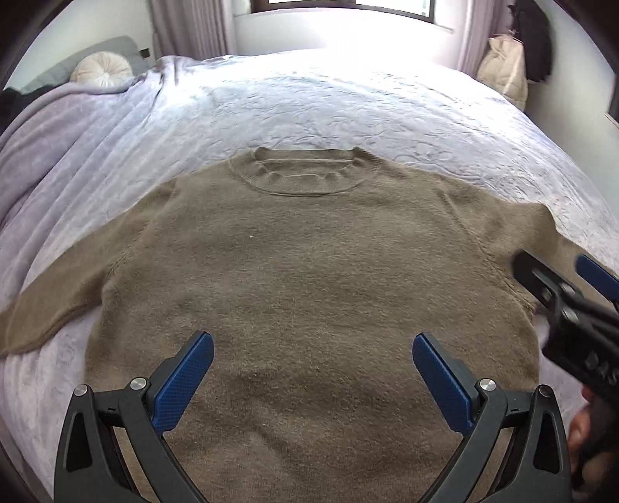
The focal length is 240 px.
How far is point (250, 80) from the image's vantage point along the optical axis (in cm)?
46.7

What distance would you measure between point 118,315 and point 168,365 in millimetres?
124

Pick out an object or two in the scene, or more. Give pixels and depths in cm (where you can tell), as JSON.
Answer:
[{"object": "round white cushion", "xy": [103, 71]}, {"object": "lilac blanket", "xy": [46, 128]}, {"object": "pale lilac quilted bedspread", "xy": [348, 108], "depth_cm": 33.1}, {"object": "brown knit sweater", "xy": [309, 279], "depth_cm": 17.4}]

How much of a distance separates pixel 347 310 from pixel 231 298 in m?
0.083

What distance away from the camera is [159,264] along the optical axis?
0.171m

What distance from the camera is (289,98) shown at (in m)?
0.366

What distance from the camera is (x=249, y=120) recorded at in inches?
12.44

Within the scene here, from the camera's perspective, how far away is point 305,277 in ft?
0.574

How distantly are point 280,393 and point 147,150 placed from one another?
0.421 m

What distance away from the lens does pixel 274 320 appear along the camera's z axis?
15.8 cm

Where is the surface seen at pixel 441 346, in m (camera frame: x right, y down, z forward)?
(0.054, 0.033, 0.085)

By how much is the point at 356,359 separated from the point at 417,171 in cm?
21.3

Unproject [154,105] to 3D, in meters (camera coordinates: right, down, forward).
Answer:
(-0.437, -0.450, 0.448)

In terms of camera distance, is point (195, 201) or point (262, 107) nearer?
point (195, 201)

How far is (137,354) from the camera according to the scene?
14.0 centimetres

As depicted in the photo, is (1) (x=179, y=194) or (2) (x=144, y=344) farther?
(1) (x=179, y=194)

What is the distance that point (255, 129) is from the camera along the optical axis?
298 mm

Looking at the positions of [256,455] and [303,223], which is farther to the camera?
[303,223]
